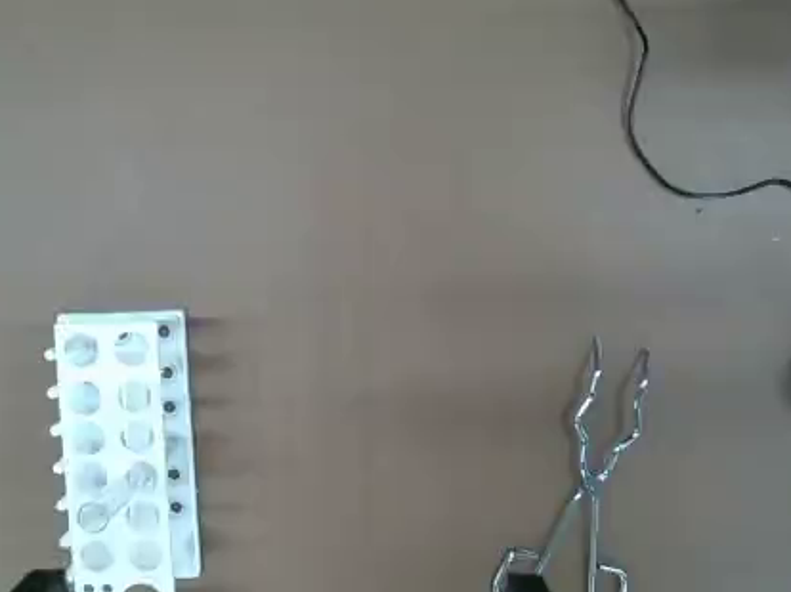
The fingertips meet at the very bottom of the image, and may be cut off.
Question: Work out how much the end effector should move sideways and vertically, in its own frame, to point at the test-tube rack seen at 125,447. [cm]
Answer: left 13.8 cm, down 6.5 cm

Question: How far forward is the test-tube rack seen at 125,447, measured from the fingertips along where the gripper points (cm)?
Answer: approximately 34.0 cm

